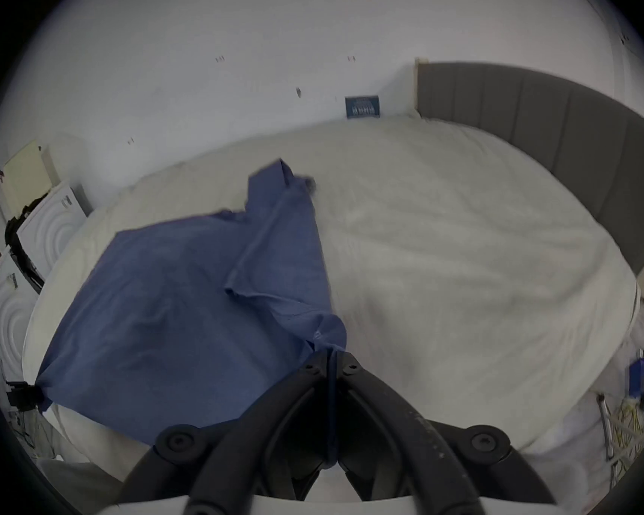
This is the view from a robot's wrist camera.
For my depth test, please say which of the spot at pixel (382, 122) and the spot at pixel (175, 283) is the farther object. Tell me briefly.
The spot at pixel (382, 122), I'd say.
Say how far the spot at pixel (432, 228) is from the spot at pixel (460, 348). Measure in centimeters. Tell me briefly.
Estimated: 16.1 cm.
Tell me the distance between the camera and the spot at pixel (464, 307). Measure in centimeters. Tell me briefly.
It's roughly 17.5 cm from the lens.
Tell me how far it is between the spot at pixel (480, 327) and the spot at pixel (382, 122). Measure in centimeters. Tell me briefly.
Close to 87.4 cm.
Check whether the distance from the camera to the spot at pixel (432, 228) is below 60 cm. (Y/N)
Y
